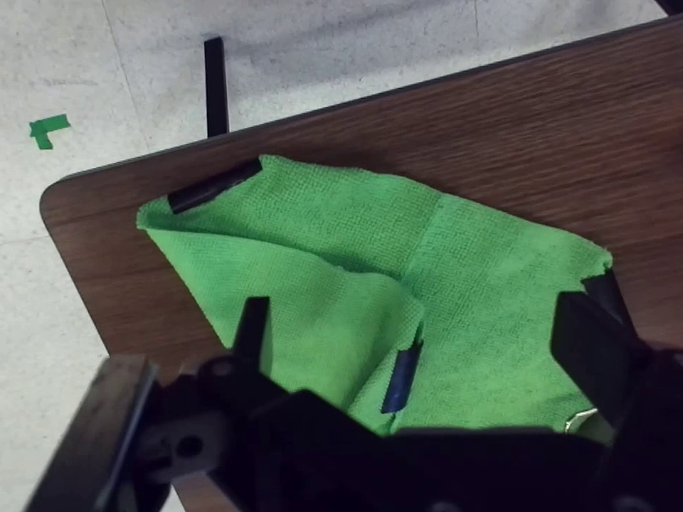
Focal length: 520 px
Input: If I'm looking through this camera, how far away is the towel at [490, 284]? Answer in a sentence.
Output: The towel at [490, 284] has a depth from the camera of 28 cm.
Input: Tell me how far it is between pixel [344, 194] and the towel at [490, 284]. Answer in a sentence.
Output: The Euclidean distance from pixel [344, 194] to the towel at [490, 284] measures 9 cm.
Input: How much further from the lens than pixel [258, 200] is pixel [20, 219]? Answer in a sentence.
Output: Taking pixel [258, 200] as the reference, pixel [20, 219] is farther away by 75 cm.
Input: From the camera, how far is pixel [521, 84]? Tell me briefly.
Output: Along the camera's viewing axis, pixel [521, 84] is 25 cm out.
Input: So how far away from us is pixel [344, 194] in this picture? Tell me briefly.
Output: From the lens, pixel [344, 194] is about 26 cm away.
Input: 60 cm — is pixel [40, 300] closer than that to the camera?
Output: no
Input: Could you estimate how far pixel [595, 111] is from the camera? Tell me briefly.
Output: Pixel [595, 111] is at a depth of 25 cm.
Input: Pixel [113, 212] — depth? Tell me briefly.
Output: The scene depth at pixel [113, 212] is 27 cm.
